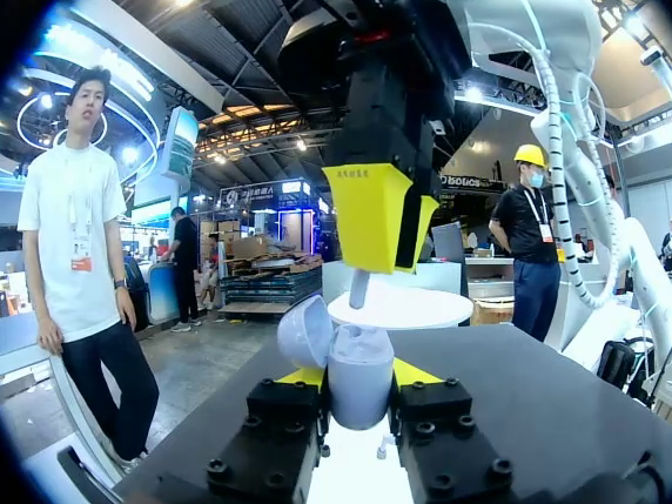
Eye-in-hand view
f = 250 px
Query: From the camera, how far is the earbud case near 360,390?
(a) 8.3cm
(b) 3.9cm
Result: (a) 8.3cm
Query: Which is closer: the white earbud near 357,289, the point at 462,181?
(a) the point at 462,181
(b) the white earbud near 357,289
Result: (b) the white earbud near 357,289
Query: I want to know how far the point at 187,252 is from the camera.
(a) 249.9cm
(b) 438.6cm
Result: (a) 249.9cm
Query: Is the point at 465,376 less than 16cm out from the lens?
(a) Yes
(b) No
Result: (b) No
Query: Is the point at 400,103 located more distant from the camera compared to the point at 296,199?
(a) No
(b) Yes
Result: (a) No
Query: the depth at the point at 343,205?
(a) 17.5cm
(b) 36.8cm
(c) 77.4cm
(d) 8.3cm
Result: (d) 8.3cm
